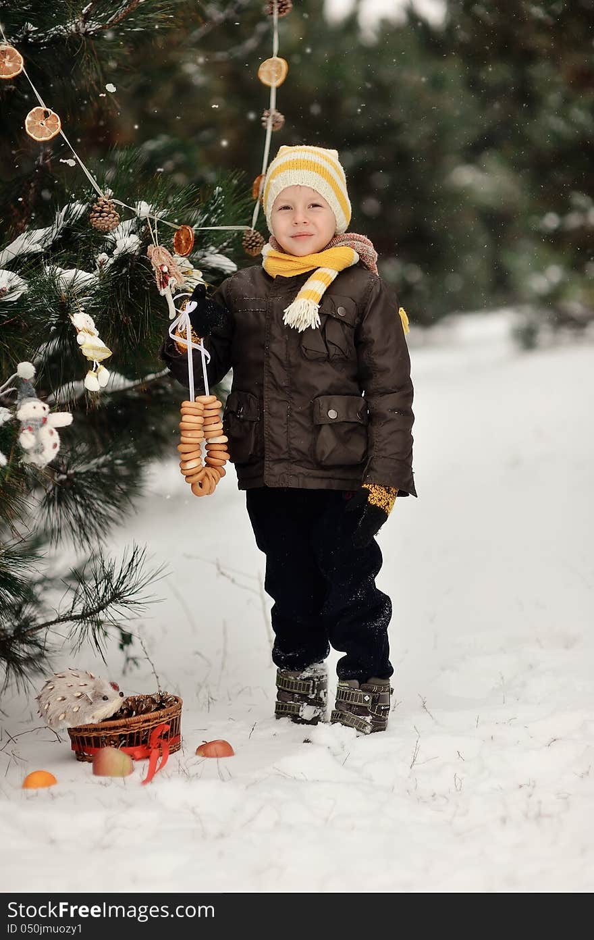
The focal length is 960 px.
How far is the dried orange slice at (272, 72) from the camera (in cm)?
334.6
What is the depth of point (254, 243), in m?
3.23
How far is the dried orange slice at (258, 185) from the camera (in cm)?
337.4
